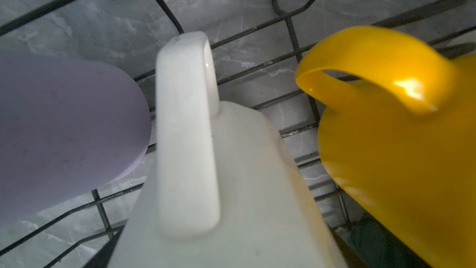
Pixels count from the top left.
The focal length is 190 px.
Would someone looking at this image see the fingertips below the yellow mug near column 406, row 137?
yes
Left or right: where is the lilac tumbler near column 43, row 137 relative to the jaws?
left
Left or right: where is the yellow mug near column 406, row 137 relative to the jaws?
right
